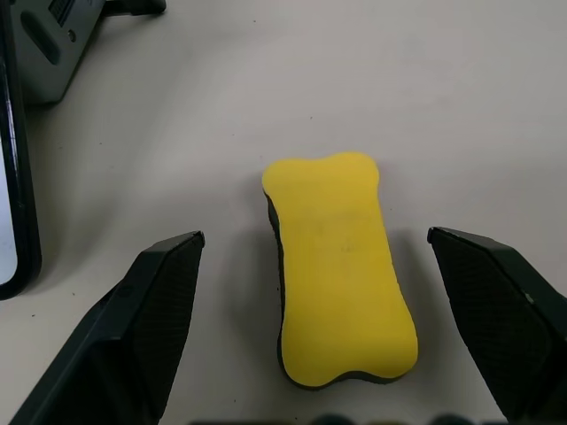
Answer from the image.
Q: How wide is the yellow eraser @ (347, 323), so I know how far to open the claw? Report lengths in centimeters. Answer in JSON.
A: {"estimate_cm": 3.1}
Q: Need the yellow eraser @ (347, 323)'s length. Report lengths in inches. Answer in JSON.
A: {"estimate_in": 2.6}
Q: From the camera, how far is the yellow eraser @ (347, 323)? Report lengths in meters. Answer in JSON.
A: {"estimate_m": 0.089}
